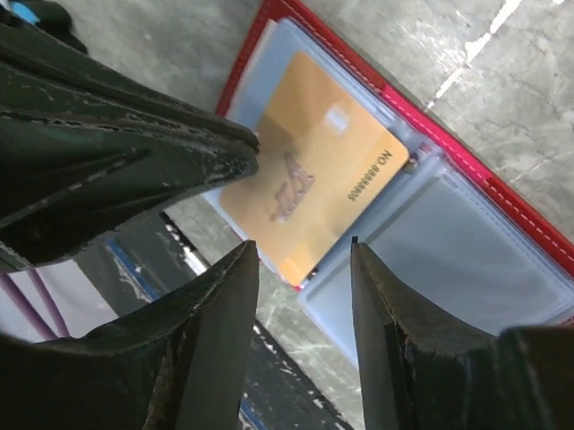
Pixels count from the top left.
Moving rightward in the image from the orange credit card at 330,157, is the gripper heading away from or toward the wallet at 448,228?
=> toward
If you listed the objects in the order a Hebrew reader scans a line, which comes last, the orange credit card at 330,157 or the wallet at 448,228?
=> the orange credit card
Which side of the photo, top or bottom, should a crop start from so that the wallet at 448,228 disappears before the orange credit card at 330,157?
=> bottom
